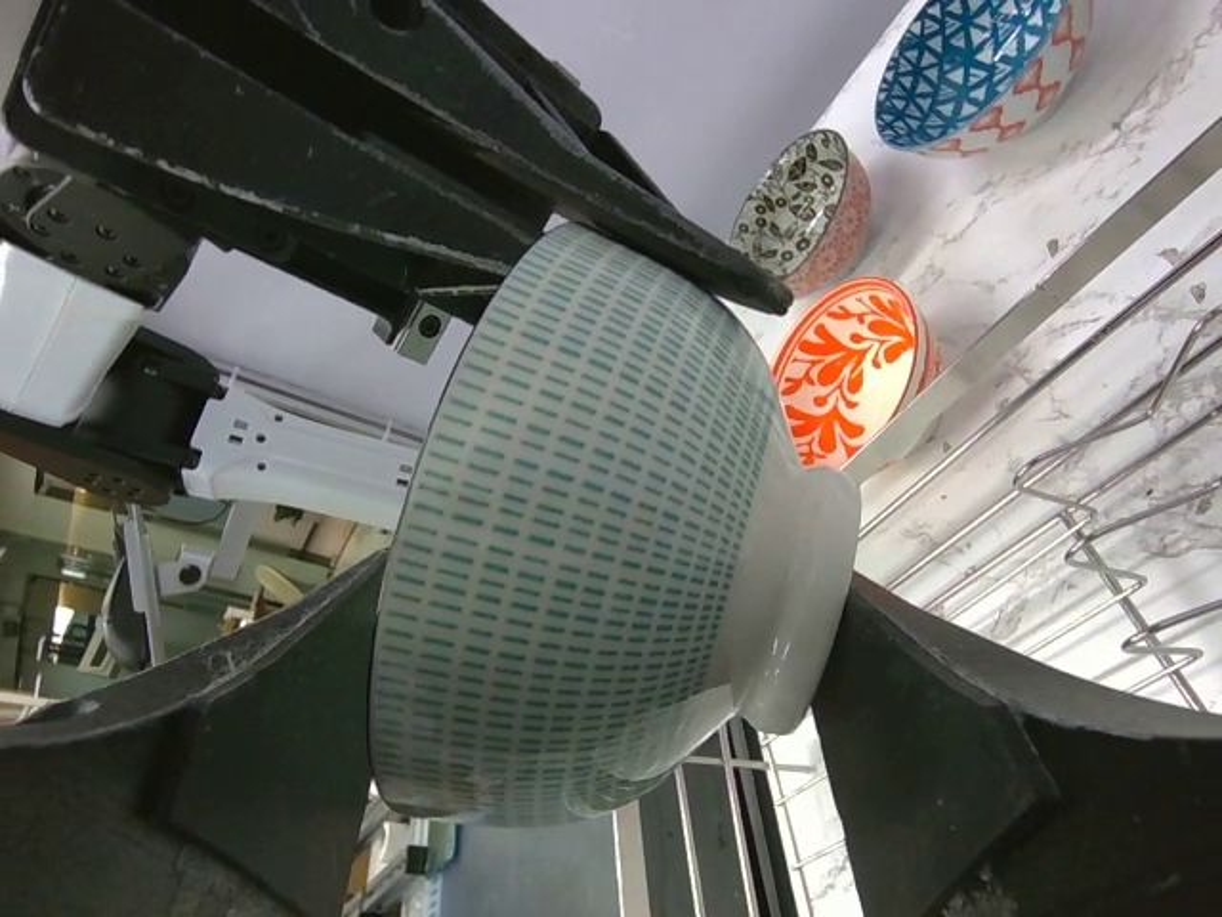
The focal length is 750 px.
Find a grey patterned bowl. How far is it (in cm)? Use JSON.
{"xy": [621, 562], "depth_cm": 9.6}
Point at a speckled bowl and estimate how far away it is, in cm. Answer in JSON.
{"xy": [804, 220], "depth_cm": 53.7}
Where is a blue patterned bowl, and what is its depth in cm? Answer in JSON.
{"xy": [978, 71], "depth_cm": 43.0}
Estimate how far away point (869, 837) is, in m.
0.104
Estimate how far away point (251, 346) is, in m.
0.787
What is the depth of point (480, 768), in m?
0.100
